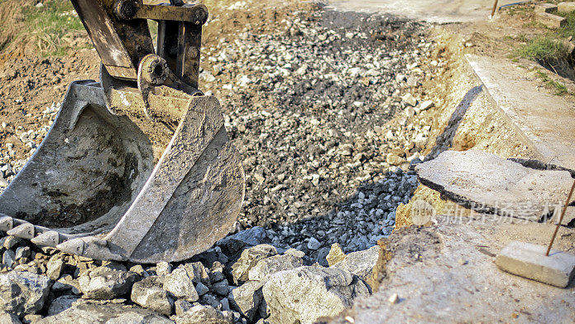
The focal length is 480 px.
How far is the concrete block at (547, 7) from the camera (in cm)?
783.2
